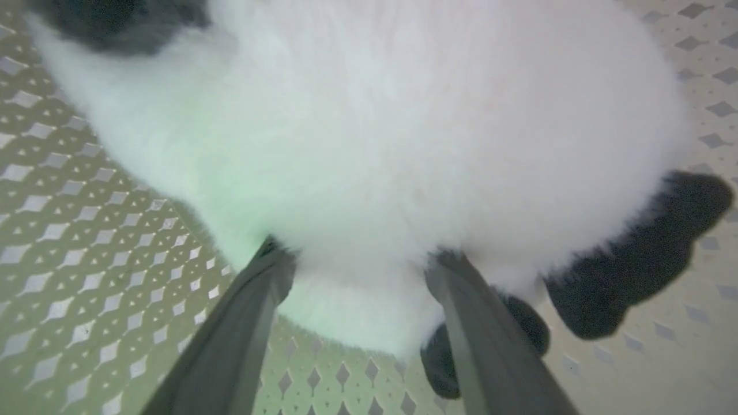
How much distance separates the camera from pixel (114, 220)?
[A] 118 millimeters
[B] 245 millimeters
A
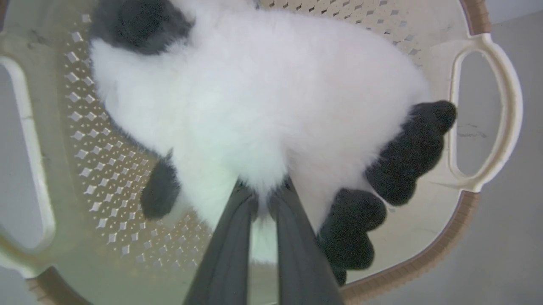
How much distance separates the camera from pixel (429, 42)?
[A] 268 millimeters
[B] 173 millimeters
B
